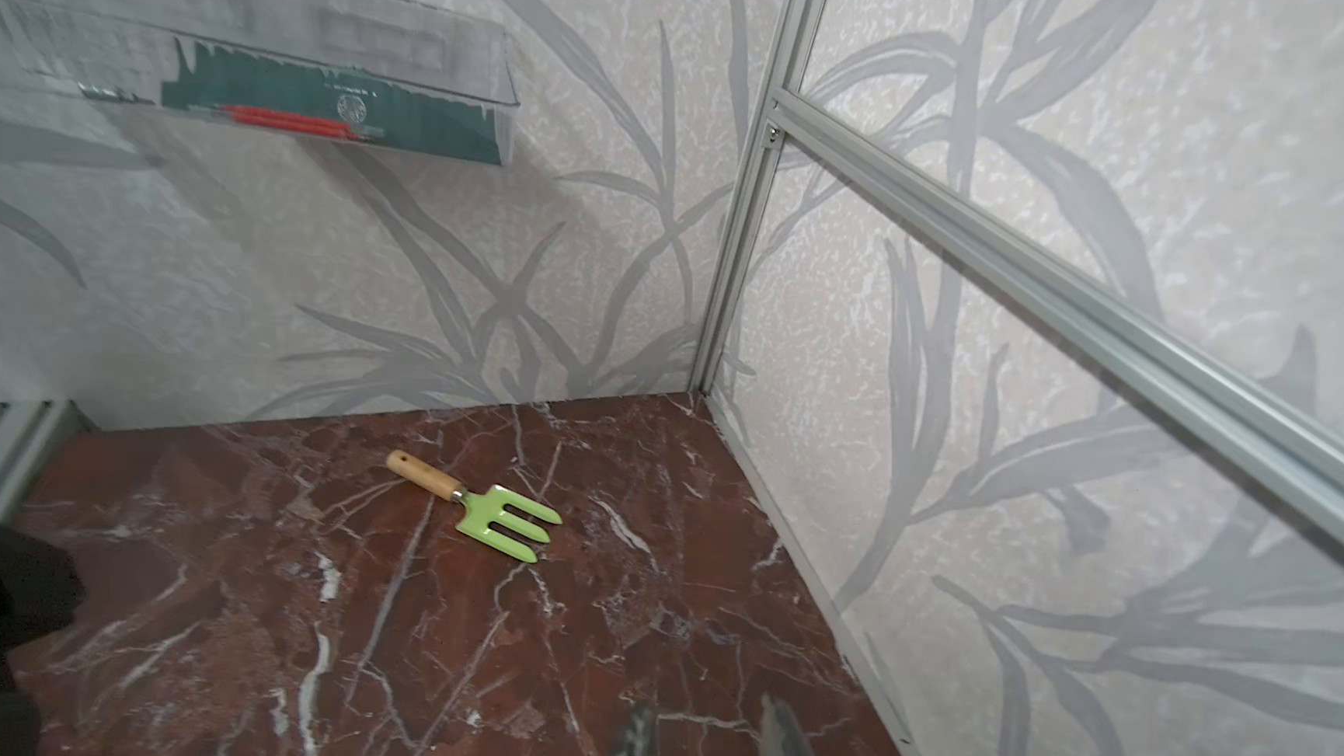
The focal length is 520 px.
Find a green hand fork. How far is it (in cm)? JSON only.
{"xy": [487, 506], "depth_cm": 57.1}
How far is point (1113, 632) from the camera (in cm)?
36.7
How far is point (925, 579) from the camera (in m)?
0.507
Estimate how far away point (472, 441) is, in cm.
63.9
